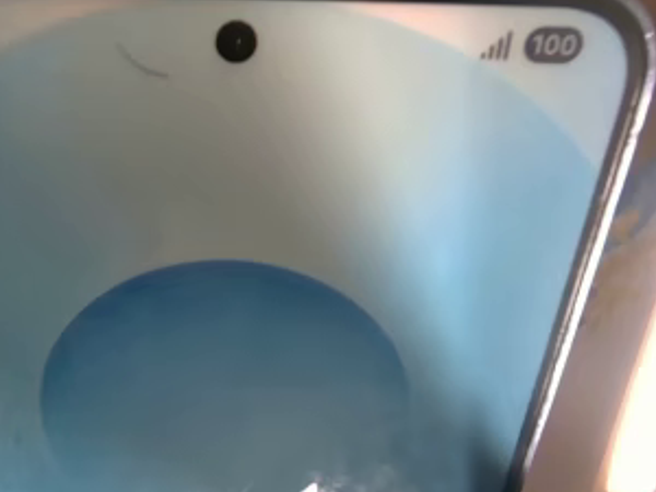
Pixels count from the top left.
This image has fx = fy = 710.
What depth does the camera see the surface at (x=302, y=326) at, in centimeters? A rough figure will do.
That's 7 cm.
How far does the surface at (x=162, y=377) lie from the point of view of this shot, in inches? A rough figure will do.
It's about 3 in away.
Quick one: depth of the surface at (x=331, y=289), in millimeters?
Somewhere near 72 mm.
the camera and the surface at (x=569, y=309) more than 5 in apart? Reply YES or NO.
NO
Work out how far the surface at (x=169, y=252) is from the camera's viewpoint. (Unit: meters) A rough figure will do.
Approximately 0.07 m.
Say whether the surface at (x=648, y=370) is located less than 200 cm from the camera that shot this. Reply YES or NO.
NO
